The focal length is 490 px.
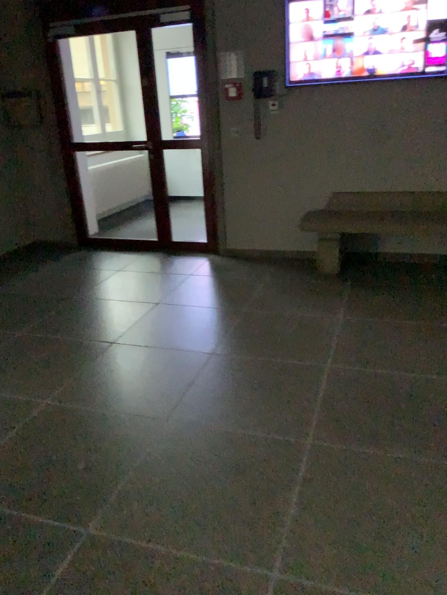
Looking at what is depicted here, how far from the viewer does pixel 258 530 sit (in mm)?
1731

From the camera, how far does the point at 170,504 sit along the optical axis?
1.87 meters

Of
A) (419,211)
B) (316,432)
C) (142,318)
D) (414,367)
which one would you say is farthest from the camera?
(419,211)

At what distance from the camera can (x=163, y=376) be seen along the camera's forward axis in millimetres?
2771

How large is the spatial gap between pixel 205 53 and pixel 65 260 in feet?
7.79

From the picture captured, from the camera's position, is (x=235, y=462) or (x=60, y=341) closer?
(x=235, y=462)

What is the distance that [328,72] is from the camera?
13.0ft

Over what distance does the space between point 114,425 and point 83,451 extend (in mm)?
207

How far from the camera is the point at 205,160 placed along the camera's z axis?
4691mm

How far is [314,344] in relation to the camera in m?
3.01

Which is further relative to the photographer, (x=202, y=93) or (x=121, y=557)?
(x=202, y=93)

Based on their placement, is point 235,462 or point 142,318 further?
point 142,318

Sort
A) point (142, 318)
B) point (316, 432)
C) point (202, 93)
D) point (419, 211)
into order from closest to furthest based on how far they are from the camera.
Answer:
point (316, 432), point (142, 318), point (419, 211), point (202, 93)

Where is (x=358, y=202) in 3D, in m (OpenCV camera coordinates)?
(1.17, -0.76, 4.23)

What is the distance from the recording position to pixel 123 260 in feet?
16.0

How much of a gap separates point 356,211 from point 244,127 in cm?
125

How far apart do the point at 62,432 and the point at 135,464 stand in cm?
46

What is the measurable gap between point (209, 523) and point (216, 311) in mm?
1934

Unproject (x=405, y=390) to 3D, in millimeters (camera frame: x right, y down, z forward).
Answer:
(911, 497, 2463)

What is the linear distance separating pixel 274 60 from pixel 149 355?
8.86 ft

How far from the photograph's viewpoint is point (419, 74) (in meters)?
3.76

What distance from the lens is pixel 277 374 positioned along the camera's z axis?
8.92 ft

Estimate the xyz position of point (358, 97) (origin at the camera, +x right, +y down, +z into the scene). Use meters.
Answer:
(1.10, -1.57, 4.00)
